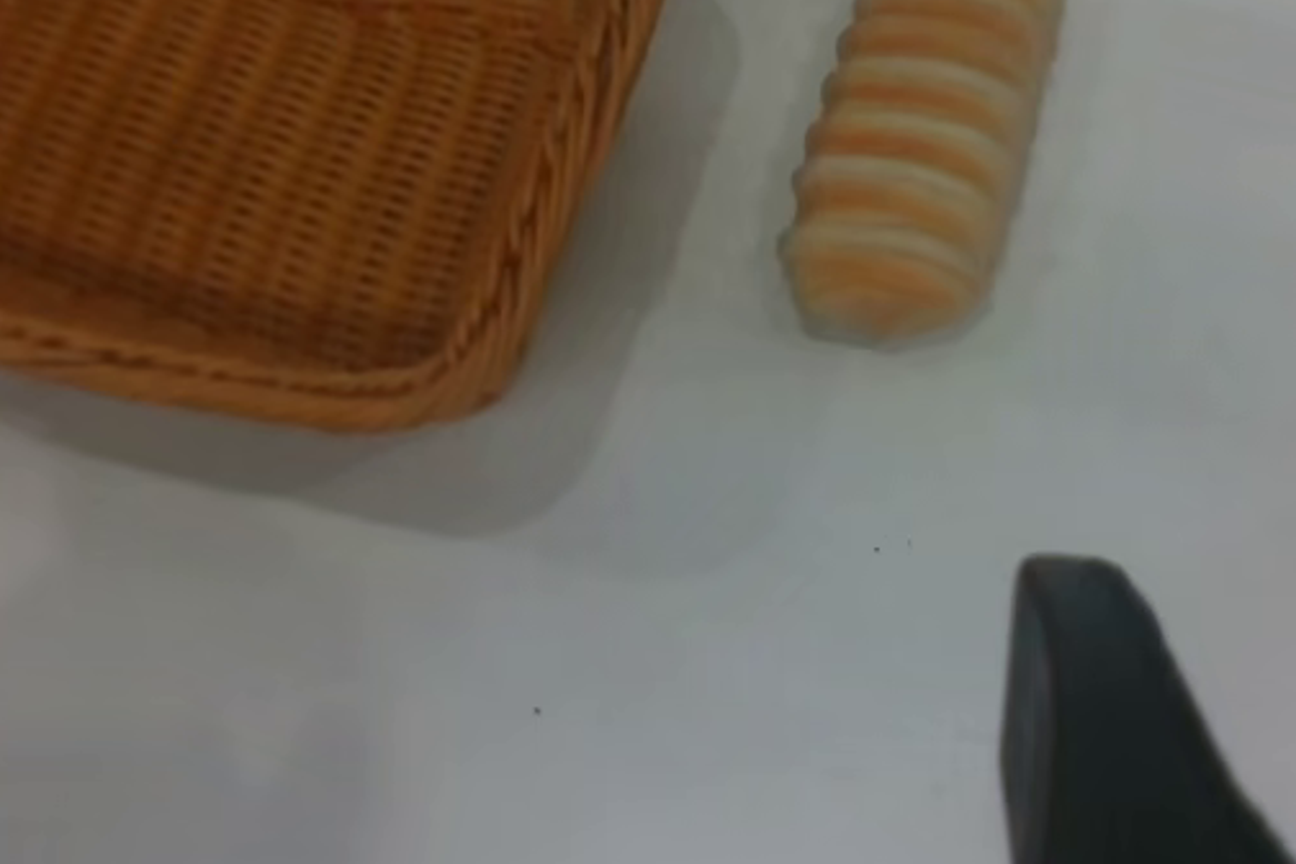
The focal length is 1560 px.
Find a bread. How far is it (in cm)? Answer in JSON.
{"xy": [924, 114], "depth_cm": 45.1}
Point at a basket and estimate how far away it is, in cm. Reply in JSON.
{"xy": [615, 37], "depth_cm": 42.9}
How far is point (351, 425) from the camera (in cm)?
38.5
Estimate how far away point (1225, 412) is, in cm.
44.5
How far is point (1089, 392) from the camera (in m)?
0.453
